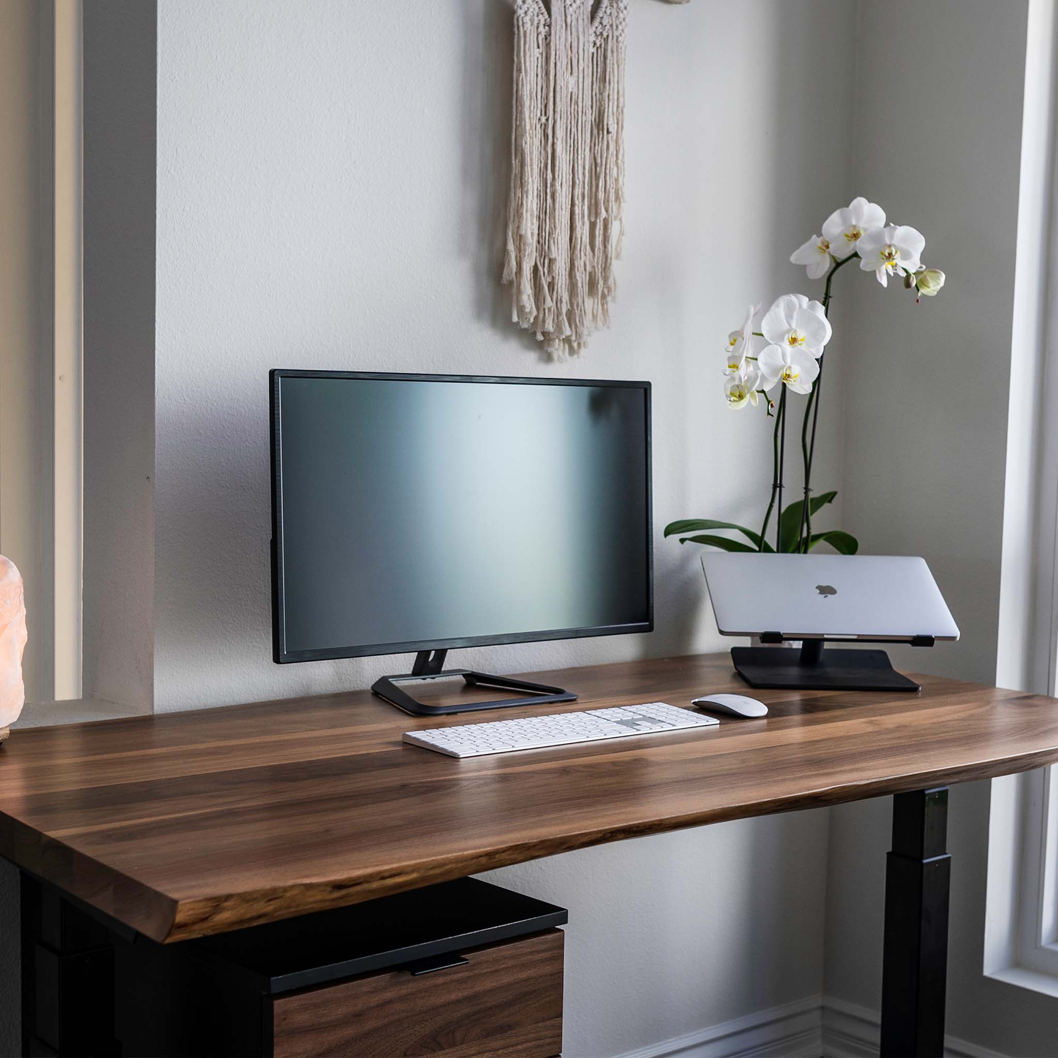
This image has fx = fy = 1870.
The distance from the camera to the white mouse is 241 cm.
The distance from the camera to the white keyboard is 227 cm.
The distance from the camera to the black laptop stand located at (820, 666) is 272 cm.
